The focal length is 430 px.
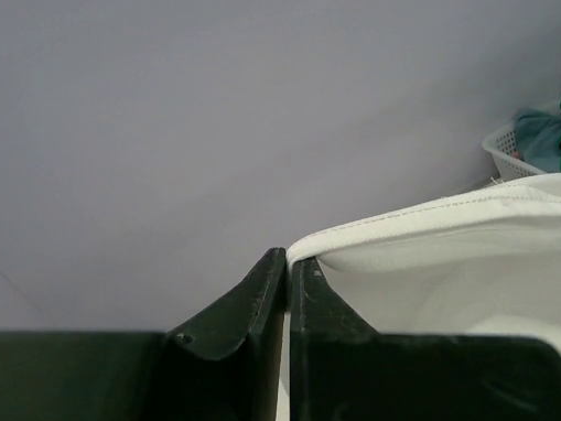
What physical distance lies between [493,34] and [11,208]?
914 millimetres

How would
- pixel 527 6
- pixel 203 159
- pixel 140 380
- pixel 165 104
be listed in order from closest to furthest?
pixel 140 380 < pixel 165 104 < pixel 203 159 < pixel 527 6

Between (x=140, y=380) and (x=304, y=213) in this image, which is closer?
(x=140, y=380)

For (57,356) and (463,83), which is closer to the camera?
(57,356)

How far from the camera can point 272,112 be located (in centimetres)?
74.6

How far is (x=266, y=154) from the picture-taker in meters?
0.782

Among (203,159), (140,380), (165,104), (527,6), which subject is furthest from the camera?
(527,6)

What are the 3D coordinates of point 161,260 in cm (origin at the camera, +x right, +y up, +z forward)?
(-22.1, -9.4, 81.7)

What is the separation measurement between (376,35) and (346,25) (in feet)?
0.208

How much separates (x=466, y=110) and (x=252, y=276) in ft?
2.980

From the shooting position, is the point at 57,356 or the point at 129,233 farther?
the point at 129,233

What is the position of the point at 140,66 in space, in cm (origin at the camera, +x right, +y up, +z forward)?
(-20.3, 21.0, 63.7)

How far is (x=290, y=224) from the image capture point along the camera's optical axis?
2.891 ft

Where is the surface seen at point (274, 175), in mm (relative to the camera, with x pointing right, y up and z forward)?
(-9, 65, 811)

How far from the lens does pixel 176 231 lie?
798 mm

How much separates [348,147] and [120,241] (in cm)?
45.5

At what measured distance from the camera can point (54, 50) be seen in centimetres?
58.9

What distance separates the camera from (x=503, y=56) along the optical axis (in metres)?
0.860

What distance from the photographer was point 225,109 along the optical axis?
714 mm

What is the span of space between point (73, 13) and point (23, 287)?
0.453m

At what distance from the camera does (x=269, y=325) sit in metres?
0.083

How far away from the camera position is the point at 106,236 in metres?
0.751

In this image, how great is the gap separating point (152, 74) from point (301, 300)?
62.5 cm
